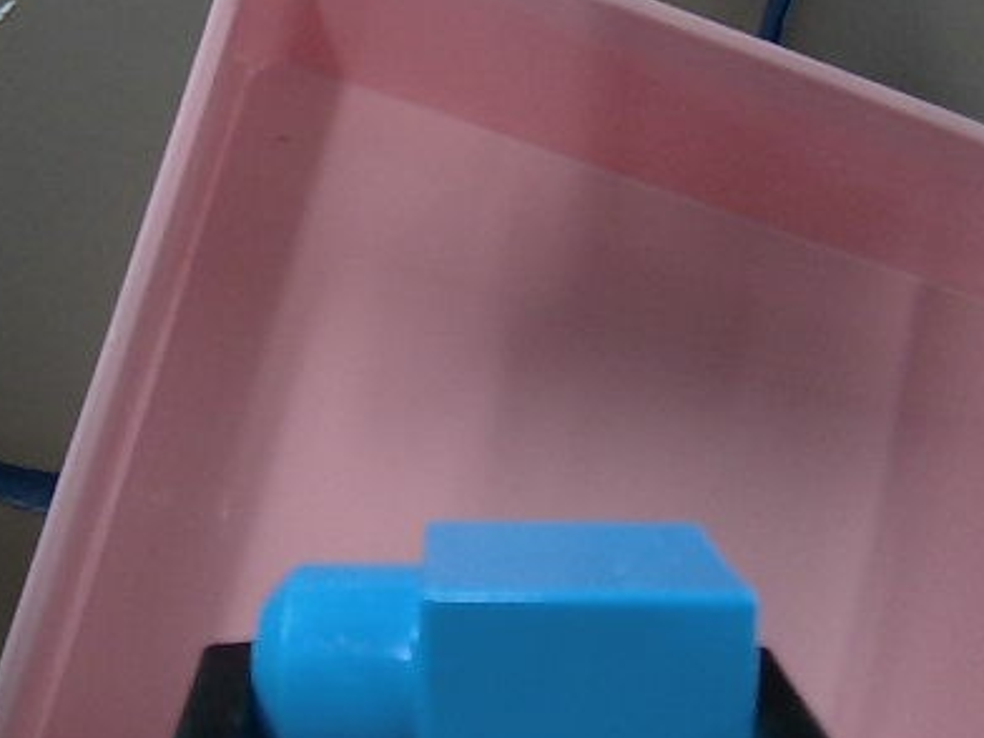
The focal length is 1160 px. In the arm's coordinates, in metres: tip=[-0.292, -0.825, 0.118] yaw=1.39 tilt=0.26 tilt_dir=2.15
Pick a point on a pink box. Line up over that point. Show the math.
Pink box: at (513, 239)
Going straight down, the gripper lands at: (500, 692)
Error right in the image: about 0.036 m
Error up in the image: about 0.075 m
Image right, in the arm's axes = (cos(yaw), sin(yaw)) = (cos(1.39), sin(1.39)) = (0.180, 0.984)
Image up, in the arm's axes = (-sin(yaw), cos(yaw)) = (-0.984, 0.180)
Move = error right * image right + error up * image up = 0.036 * (0.180, 0.984) + 0.075 * (-0.984, 0.180) = (-0.067, 0.049) m
Target = tip + move = (-0.292, -0.825) + (-0.067, 0.049) = (-0.359, -0.776) m
Length of the move = sqrt((-0.067)^2 + 0.049^2) = 0.083 m
Lined up before the move (within 0.02 m)? 0.083 >= 0.02, so no
